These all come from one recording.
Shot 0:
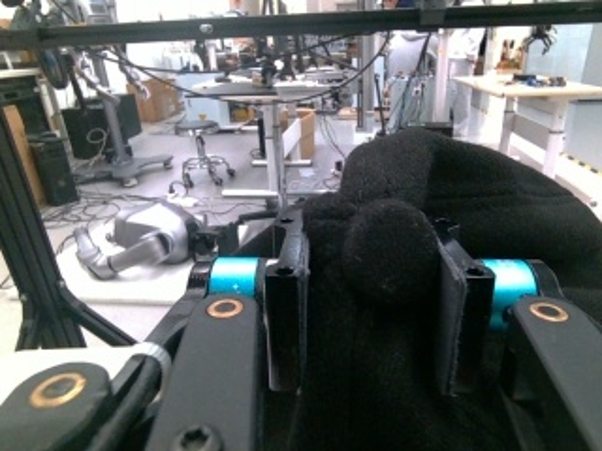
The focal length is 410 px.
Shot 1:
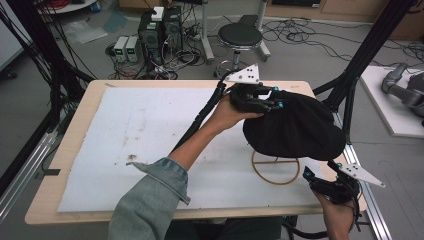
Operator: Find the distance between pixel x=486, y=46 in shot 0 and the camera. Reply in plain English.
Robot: Relative to the camera, pixel x=486, y=46 in shot 0 sits at a depth of 3.45 m.
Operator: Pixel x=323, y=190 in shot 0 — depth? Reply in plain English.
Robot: The depth at pixel x=323, y=190 in shot 0 is 2.76 m.
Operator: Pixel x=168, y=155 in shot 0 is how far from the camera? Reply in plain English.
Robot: The range from the camera to pixel x=168, y=155 in shot 0 is 3.63 m.
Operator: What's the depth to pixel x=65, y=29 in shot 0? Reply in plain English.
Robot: The distance from the camera to pixel x=65, y=29 in shot 0 is 0.90 m.
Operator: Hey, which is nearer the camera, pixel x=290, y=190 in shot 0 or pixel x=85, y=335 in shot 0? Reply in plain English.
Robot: Looking at pixel x=290, y=190 in shot 0 and pixel x=85, y=335 in shot 0, the camera sits closer to pixel x=85, y=335 in shot 0.
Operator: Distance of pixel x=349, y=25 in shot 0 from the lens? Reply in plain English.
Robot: In camera coordinates, pixel x=349, y=25 in shot 0 has a depth of 0.82 m.
